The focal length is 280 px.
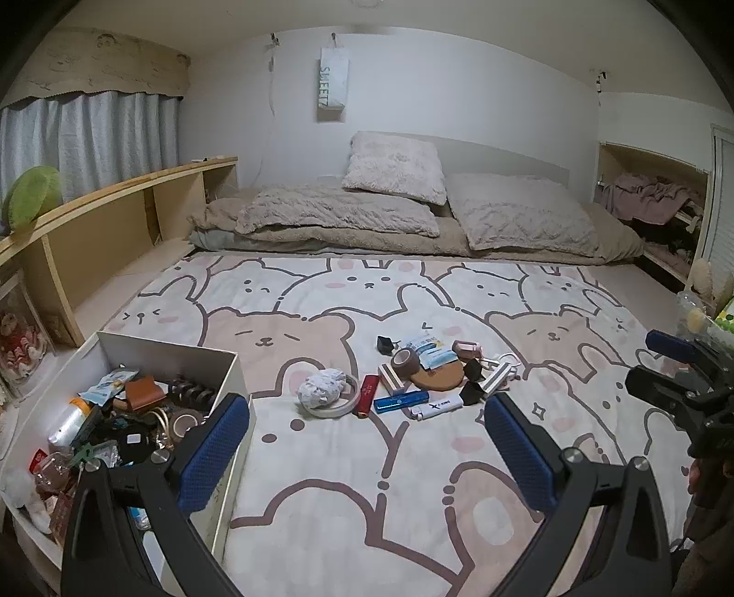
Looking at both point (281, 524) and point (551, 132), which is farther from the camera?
point (551, 132)

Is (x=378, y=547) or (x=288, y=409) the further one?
(x=288, y=409)

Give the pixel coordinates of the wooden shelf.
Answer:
[115,216]

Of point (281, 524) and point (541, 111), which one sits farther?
point (541, 111)

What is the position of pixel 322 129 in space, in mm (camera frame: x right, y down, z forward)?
(-184, -820, 1042)

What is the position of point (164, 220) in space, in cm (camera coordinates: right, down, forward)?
(-80.4, -37.9, 87.8)

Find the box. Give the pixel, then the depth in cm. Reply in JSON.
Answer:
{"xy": [230, 372], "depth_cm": 26.7}

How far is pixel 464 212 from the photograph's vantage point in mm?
961

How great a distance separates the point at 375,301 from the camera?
63.6 centimetres

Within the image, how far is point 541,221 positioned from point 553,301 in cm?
42.5

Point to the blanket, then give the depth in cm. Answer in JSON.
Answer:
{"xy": [349, 496], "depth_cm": 26.6}

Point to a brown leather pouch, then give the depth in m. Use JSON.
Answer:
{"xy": [142, 391], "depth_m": 0.239}

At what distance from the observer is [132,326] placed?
1.499ft

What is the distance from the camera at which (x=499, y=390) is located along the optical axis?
1.316ft

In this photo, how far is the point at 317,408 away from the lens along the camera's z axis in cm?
37.5

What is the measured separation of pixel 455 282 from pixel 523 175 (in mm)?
926

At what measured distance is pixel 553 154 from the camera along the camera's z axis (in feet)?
3.480

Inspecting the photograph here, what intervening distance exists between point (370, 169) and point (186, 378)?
0.899 meters

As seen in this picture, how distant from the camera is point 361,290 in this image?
2.202 ft

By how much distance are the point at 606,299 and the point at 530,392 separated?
1.905ft

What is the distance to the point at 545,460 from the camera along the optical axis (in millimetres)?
63
